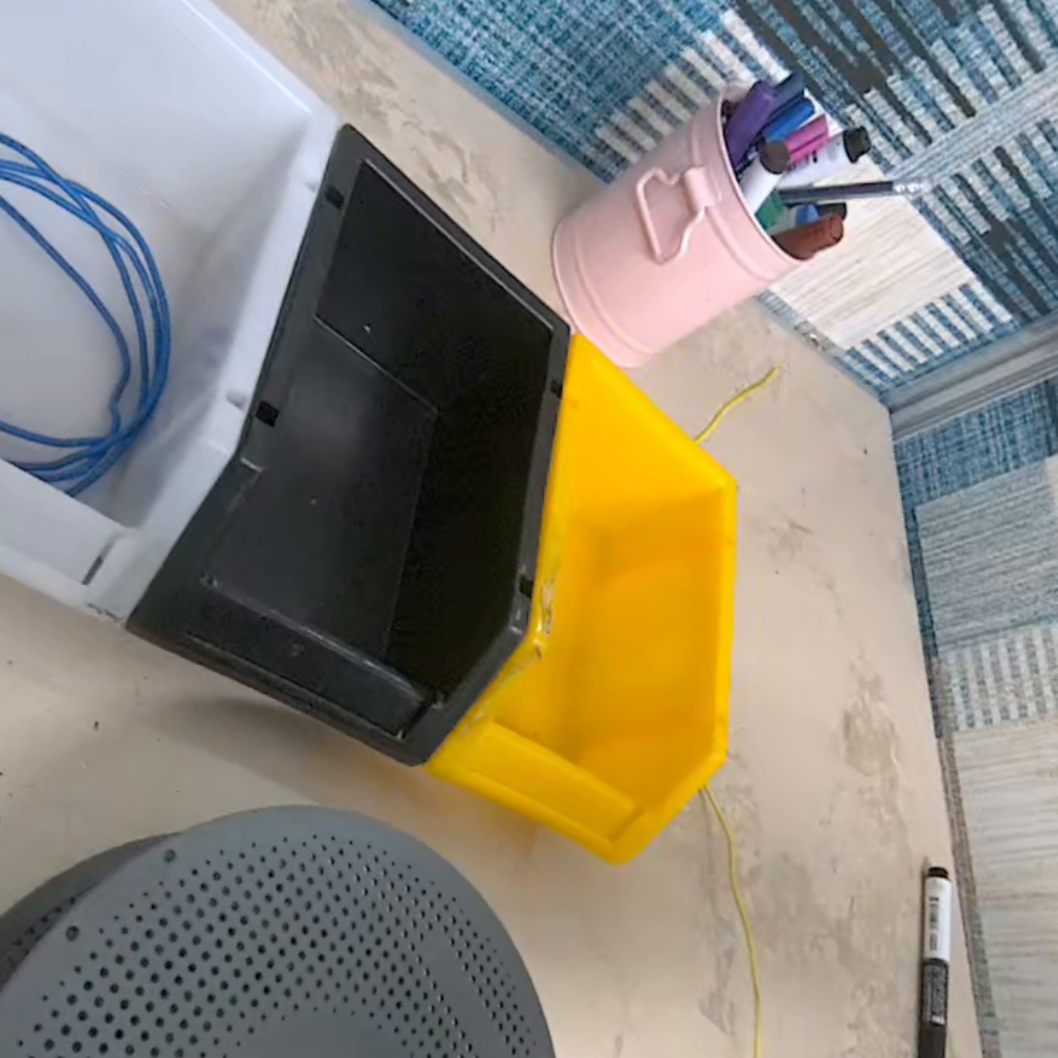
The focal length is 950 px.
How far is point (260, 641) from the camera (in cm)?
32.1
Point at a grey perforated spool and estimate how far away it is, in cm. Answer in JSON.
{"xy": [398, 959], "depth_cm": 29.4}
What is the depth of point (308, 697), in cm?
33.4
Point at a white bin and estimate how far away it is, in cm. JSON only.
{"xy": [85, 14], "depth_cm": 30.4}
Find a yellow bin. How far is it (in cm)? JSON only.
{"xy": [646, 604], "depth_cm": 48.3}
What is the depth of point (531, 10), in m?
0.536
